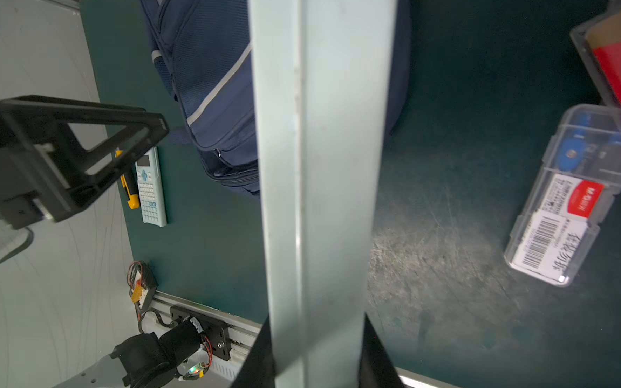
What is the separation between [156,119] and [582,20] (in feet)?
1.076

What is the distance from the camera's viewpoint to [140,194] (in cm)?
55.6

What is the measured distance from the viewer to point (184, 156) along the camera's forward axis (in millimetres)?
463

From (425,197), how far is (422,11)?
166 millimetres

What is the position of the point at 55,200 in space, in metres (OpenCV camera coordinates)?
(-0.159, 0.003, 0.151)

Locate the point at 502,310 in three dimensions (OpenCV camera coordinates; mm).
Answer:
(178, 101, 219)

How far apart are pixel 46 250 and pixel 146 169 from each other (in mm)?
314

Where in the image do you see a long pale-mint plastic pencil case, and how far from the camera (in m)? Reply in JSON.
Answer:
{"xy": [318, 163], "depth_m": 0.050}

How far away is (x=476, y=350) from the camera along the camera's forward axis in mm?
237

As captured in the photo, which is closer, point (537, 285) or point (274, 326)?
point (274, 326)

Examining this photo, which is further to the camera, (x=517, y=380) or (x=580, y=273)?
(x=517, y=380)

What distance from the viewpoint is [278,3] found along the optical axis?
42mm

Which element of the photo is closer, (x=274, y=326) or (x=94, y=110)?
(x=274, y=326)

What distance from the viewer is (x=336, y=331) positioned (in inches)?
2.60

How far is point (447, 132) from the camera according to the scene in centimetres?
21.8

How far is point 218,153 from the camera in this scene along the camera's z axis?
0.312 meters

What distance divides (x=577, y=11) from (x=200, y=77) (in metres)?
0.345

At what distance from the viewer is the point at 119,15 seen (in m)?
0.518
